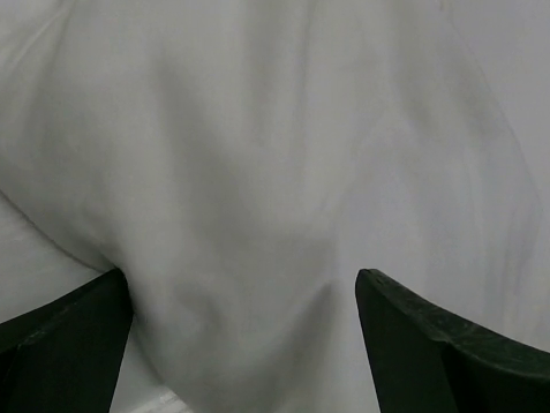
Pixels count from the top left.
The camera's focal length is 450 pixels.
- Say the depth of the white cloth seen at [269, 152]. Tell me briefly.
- Estimated at 153 millimeters.
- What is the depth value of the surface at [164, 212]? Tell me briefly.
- Its depth is about 140 millimeters.
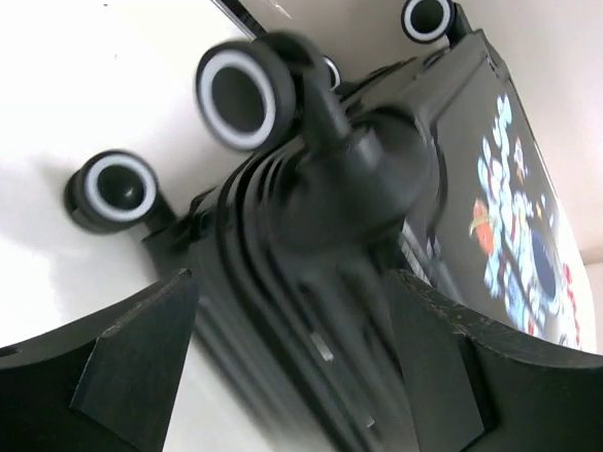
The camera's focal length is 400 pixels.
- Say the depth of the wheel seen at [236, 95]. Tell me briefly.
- Estimated at 191 millimeters.
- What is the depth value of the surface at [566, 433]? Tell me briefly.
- Its depth is about 52 millimeters.
